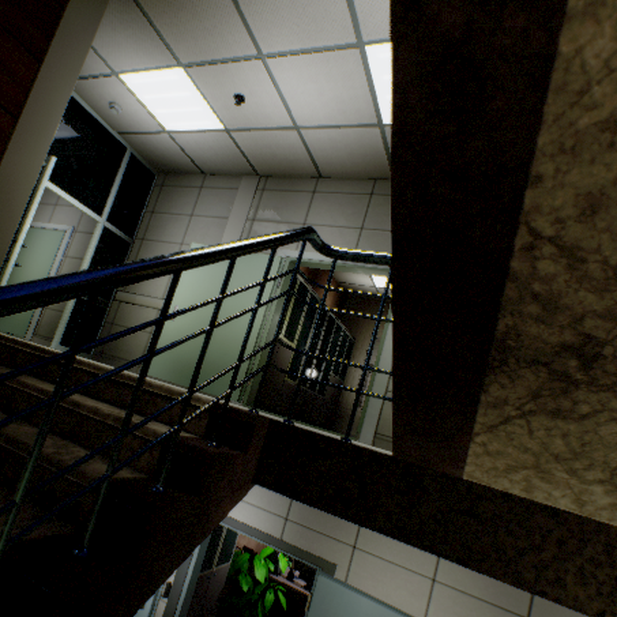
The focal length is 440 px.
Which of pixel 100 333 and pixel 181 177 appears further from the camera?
pixel 181 177

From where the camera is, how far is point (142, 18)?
14.3ft

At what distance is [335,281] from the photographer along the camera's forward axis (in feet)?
33.0

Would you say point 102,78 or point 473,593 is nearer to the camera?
point 473,593

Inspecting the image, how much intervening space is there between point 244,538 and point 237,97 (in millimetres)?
7294

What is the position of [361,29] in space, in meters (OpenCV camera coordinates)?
(0.41, -2.32, 3.94)

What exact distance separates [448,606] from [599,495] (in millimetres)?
3746

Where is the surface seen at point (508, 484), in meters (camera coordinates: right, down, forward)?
(0.61, 0.54, 1.35)

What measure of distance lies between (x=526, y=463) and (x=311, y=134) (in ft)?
16.0

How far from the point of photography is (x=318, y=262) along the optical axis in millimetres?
5828

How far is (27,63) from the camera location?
3.33 m

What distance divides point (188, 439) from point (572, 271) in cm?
141

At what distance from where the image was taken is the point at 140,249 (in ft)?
22.8

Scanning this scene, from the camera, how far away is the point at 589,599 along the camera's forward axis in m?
1.42

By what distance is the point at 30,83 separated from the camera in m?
3.37

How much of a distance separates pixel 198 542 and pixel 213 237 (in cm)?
545

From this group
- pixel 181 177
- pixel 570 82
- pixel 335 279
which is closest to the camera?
pixel 570 82

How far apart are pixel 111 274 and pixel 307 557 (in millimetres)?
4513

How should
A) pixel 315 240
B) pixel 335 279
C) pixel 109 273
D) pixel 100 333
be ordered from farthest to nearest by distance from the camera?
pixel 335 279 > pixel 100 333 > pixel 315 240 > pixel 109 273

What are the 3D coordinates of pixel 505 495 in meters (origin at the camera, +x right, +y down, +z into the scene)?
(0.70, 0.68, 1.59)

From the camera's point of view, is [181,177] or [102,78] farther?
[181,177]

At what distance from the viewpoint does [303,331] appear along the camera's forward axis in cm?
741

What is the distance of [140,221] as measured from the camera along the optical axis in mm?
7121
